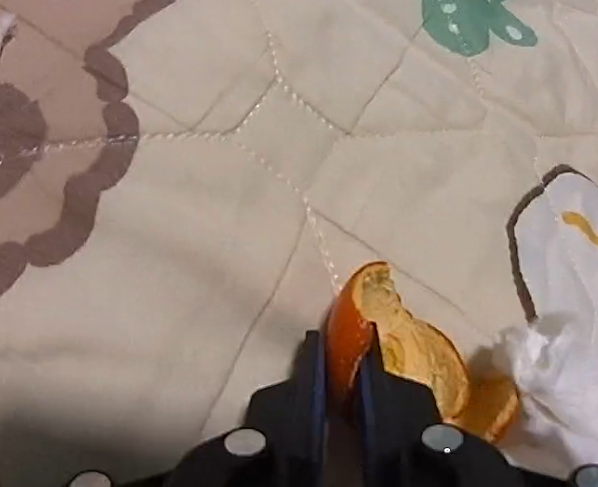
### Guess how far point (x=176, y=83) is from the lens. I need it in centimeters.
Estimated at 12.9 centimeters.

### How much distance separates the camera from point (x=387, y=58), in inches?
About 6.6 inches.

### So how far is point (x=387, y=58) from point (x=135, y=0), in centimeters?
My estimate is 8.9 centimeters.

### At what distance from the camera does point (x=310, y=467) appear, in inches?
I'd say 3.0 inches.

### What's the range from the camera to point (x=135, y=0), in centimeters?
About 13.3 centimeters from the camera.

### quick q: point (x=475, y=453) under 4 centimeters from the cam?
No.

